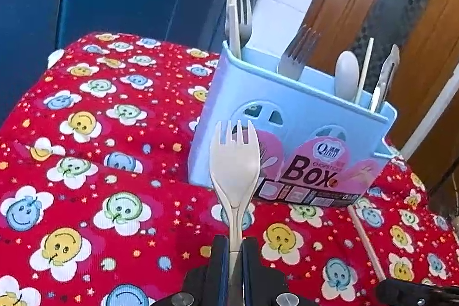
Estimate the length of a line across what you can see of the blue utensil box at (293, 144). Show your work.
Physical size ≈ 12.9 cm
Opposite edges: (275, 200), (318, 70)
Apparent size = sqrt((318 - 275)^2 + (200 - 70)^2) = 137 px
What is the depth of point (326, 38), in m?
1.389
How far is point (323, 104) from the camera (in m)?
0.201
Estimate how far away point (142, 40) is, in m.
0.431
